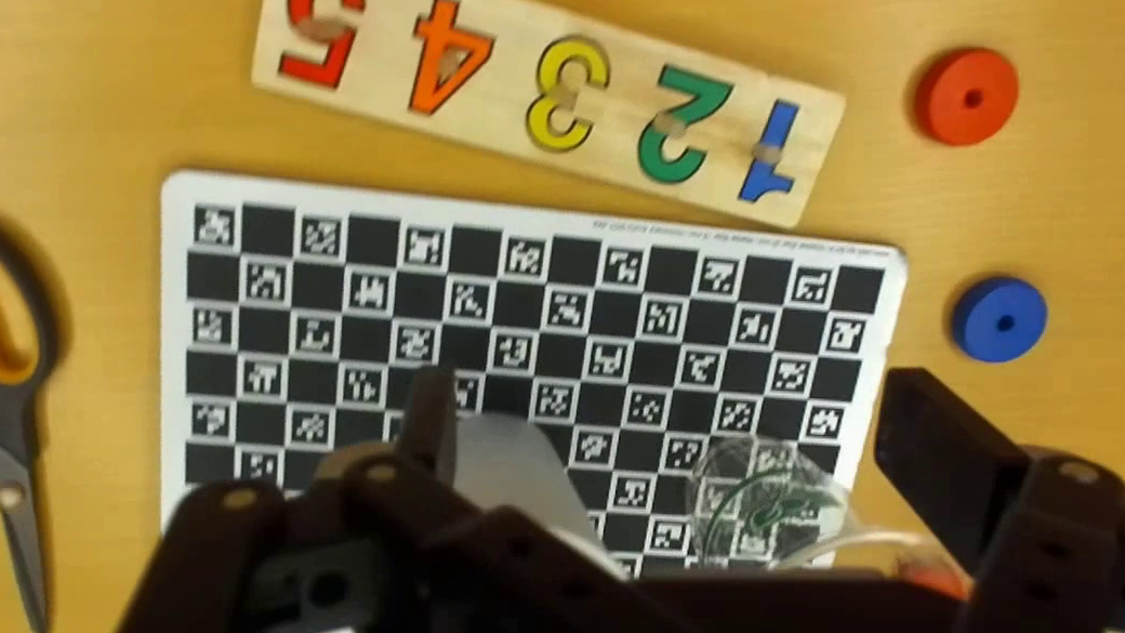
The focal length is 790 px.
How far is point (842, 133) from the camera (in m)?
0.315
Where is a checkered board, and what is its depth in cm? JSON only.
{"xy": [663, 338], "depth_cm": 33.0}
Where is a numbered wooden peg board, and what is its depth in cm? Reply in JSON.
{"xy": [433, 54], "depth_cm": 28.8}
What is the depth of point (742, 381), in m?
0.338
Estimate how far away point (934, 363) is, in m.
0.353
